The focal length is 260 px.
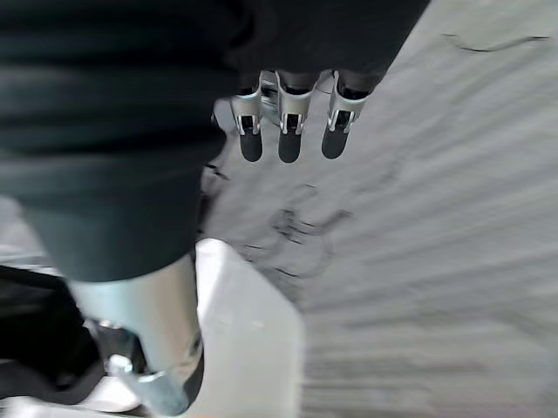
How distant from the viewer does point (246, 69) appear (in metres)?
0.064

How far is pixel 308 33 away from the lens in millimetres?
61

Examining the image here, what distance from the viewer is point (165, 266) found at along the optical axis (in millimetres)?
71

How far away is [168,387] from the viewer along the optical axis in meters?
0.095

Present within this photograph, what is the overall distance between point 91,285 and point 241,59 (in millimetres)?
66

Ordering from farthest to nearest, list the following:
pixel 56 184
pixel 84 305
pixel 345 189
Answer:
pixel 345 189, pixel 84 305, pixel 56 184

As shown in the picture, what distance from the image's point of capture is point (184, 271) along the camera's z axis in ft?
0.265

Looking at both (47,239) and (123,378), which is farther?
(123,378)

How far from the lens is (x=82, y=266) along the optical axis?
6.2 centimetres

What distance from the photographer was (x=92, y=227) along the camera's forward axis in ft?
0.188

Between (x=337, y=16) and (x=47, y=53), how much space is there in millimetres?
57

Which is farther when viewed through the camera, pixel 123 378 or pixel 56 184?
pixel 123 378

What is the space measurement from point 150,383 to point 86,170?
76 millimetres

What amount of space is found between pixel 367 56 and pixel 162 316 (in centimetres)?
9.3

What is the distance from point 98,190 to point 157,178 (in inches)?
0.45

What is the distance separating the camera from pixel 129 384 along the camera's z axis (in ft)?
0.291

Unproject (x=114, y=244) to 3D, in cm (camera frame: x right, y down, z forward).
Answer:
(-3.6, 0.6, 6.1)

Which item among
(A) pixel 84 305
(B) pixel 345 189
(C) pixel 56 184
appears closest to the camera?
(C) pixel 56 184

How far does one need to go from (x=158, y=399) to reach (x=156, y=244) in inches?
2.68

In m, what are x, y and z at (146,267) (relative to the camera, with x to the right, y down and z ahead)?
(-0.032, 0.012, 0.067)

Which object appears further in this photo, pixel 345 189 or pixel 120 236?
pixel 345 189

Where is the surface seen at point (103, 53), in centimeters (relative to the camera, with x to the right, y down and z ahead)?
(-2.7, -2.7, 4.3)

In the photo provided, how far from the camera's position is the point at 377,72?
8.8 cm
